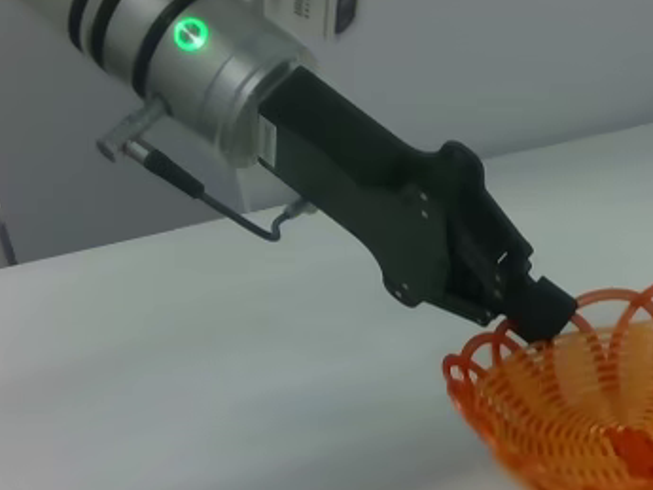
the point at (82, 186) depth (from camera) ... 94 centimeters
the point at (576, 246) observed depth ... 63 centimeters
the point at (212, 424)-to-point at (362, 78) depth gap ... 33 centimeters
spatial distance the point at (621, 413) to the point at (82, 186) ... 63 centimeters
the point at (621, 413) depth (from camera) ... 40 centimeters
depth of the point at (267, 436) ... 48 centimeters
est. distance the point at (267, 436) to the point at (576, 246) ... 24 centimeters
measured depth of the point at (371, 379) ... 51 centimeters
